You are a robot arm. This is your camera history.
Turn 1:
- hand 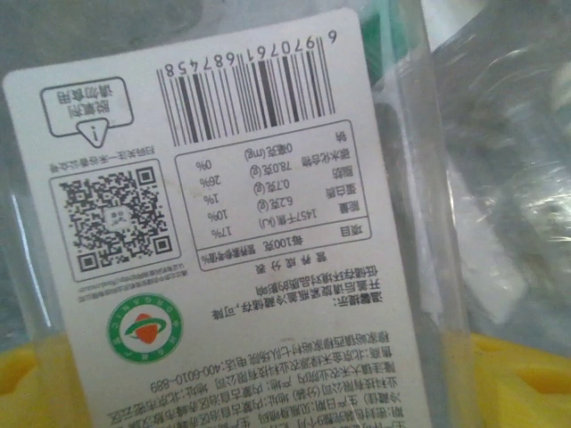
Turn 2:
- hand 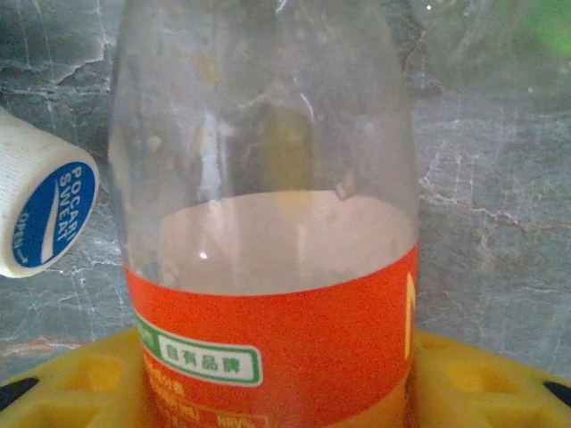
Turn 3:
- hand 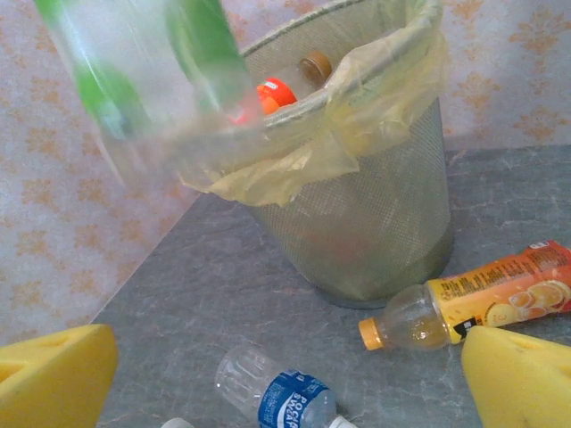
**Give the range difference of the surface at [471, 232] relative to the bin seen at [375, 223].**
5 inches

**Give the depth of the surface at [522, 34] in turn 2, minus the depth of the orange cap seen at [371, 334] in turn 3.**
-10 inches

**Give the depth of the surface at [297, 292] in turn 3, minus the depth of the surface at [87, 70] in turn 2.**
15 inches

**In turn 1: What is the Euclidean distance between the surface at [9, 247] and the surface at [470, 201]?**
8 inches

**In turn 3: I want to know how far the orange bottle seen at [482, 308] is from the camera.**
12 inches

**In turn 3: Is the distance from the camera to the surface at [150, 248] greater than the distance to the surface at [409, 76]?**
yes

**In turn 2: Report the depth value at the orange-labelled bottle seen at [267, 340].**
2 inches

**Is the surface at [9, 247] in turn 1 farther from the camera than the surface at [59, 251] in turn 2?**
yes

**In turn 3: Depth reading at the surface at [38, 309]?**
26 inches

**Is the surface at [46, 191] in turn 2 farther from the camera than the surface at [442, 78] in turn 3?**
no

